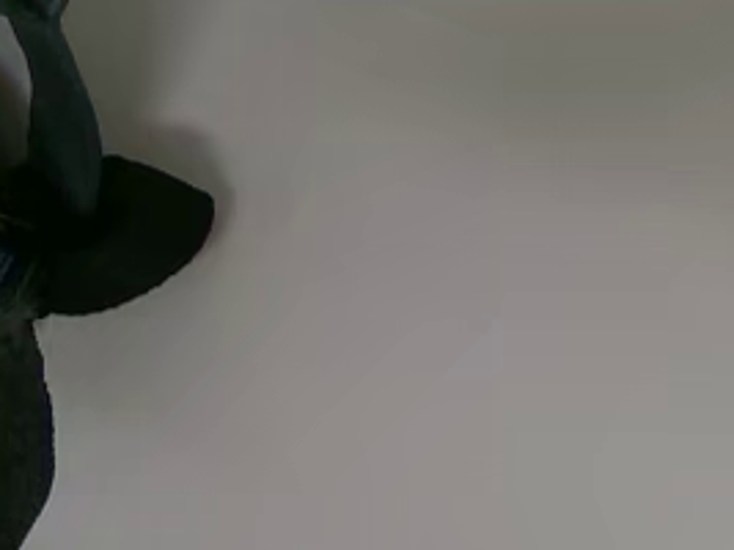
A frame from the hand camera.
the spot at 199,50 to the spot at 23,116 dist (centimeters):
5.4
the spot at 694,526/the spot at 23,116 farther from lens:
spot at 23,116
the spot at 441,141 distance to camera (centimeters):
28.5
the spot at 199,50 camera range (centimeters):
31.1
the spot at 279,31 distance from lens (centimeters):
30.5
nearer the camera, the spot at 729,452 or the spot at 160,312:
spot at 729,452
